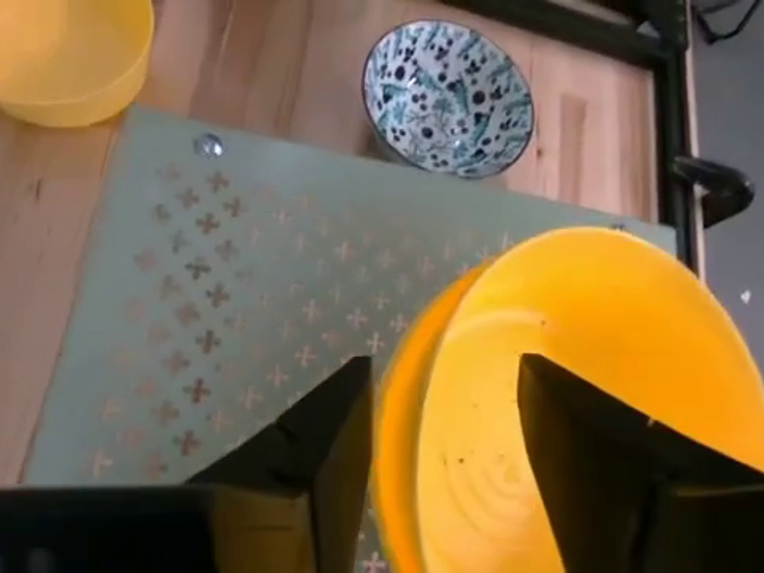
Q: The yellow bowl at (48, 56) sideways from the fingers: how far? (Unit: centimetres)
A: 23.6 centimetres left
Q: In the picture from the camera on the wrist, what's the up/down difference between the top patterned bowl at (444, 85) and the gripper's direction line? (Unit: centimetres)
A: 6.2 centimetres up
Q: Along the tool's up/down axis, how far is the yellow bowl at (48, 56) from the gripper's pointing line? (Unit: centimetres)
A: 7.9 centimetres up
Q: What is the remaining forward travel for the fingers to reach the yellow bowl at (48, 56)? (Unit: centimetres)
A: 25.8 centimetres
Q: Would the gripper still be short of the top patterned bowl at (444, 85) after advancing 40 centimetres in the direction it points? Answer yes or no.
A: no
